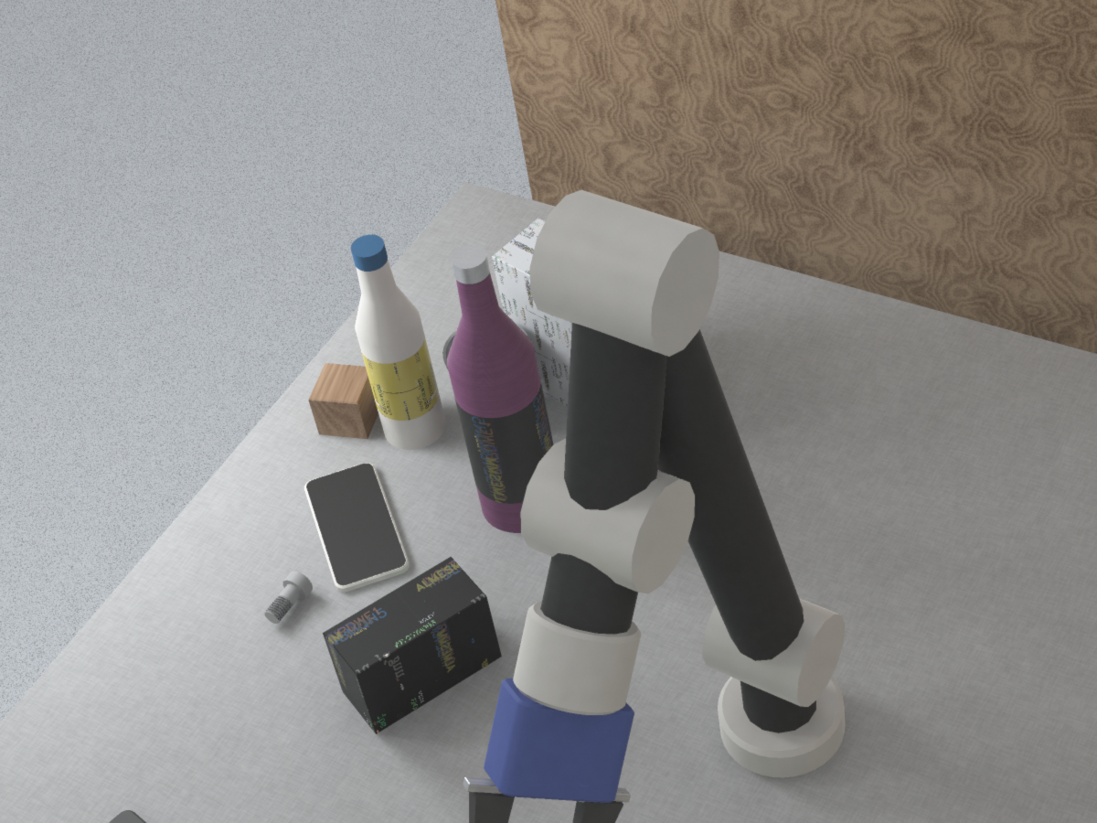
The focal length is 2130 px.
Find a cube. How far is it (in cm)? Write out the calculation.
Position in the image: (344, 401)
Edges: (340, 436), (347, 365)
Apparent size = √((347 - 340)² + (436 - 365)²) = 71 px
Physical size ≈ 6.8 cm
Depth = focal length × physical size / apparent size = 2130 × 6.8 / 71 = 204.0 cm
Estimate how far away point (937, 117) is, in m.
2.05
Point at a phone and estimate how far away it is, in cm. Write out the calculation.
Position in the image: (356, 527)
Edges: (320, 538), (391, 514)
Apparent size = √((391 - 320)² + (538 - 514)²) = 75 px
Physical size ≈ 6.8 cm
Depth = focal length × physical size / apparent size = 2130 × 6.8 / 75 = 193.1 cm
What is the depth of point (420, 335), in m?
1.94
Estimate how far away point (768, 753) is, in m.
1.68
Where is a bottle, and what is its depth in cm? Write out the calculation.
Position in the image: (395, 352)
Edges: (361, 349), (423, 334)
Apparent size = √((423 - 361)² + (349 - 334)²) = 64 px
Physical size ≈ 5.8 cm
Depth = focal length × physical size / apparent size = 2130 × 5.8 / 64 = 193.0 cm
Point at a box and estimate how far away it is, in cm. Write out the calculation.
Position in the image: (413, 644)
Edges: (341, 688), (486, 599)
Apparent size = √((486 - 341)² + (688 - 599)²) = 170 px
Physical size ≈ 14.4 cm
Depth = focal length × physical size / apparent size = 2130 × 14.4 / 170 = 180.4 cm
